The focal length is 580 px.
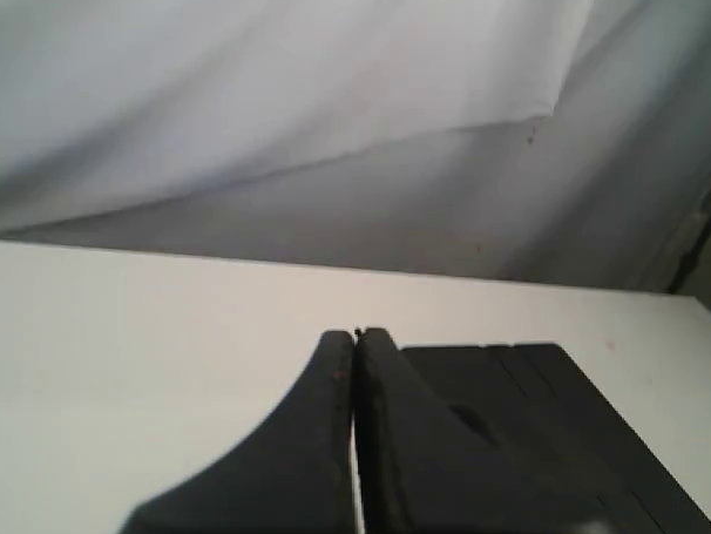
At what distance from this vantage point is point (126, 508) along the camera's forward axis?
1.472ft

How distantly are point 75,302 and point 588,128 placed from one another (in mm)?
880

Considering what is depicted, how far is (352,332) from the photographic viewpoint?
672 mm

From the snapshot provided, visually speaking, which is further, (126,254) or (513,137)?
(513,137)

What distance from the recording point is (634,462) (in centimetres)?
54.7

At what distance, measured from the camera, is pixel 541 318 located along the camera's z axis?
80.2 cm

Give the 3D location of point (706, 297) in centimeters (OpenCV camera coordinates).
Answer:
(70.7, 6.0, 118.4)

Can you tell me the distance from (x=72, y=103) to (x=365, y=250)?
0.557 metres

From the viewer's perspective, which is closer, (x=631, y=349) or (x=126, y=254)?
(x=126, y=254)

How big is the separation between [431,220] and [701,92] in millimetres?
533

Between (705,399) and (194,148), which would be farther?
(194,148)

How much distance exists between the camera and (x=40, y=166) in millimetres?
824

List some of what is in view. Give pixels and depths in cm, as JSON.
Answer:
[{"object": "case", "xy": [540, 420], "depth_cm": 56.1}]

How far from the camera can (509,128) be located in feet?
3.317

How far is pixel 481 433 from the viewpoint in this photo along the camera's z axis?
1.753 ft

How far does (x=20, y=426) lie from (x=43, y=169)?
18.78 inches

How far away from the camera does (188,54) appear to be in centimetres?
79.9

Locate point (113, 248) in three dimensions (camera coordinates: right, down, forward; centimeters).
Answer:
(-40.2, -3.2, 95.9)
